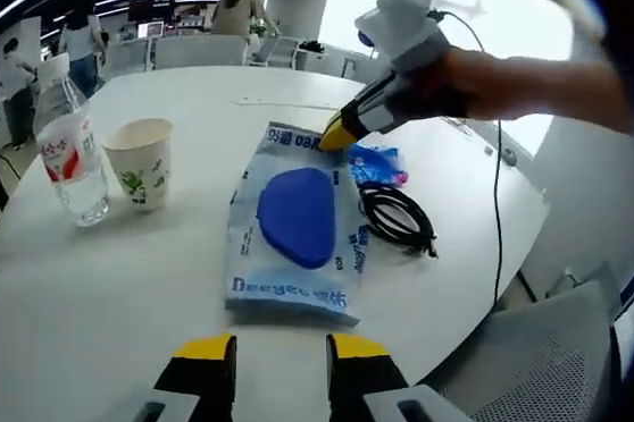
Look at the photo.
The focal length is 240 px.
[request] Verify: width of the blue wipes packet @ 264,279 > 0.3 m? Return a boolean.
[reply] false
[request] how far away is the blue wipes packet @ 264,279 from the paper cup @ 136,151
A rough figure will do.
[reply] 0.15 m
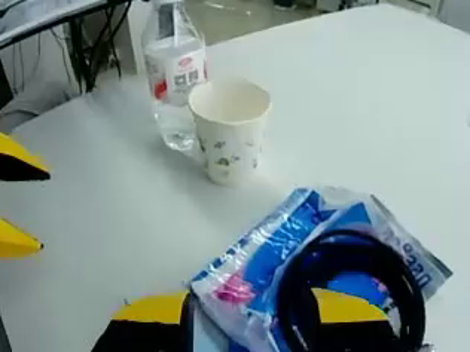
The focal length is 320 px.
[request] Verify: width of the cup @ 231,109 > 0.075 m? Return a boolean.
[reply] false
